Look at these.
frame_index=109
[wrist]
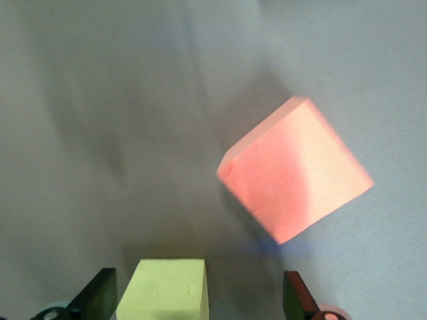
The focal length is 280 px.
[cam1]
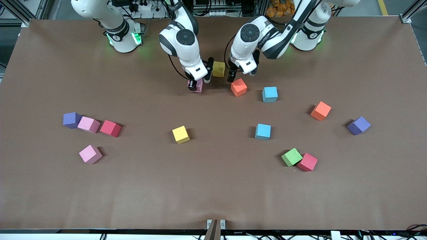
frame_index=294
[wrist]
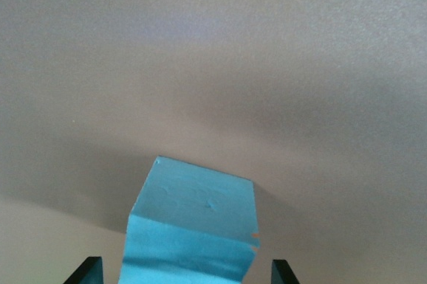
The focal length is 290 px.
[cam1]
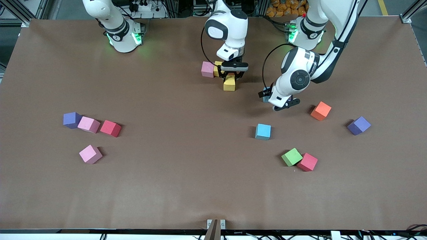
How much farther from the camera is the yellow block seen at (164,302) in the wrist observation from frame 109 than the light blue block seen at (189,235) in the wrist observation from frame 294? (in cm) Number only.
5.8

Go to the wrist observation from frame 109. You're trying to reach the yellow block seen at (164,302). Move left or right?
left

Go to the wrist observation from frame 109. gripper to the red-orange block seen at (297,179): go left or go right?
right

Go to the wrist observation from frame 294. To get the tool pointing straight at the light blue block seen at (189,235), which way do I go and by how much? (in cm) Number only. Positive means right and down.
[0.3, -3.3]

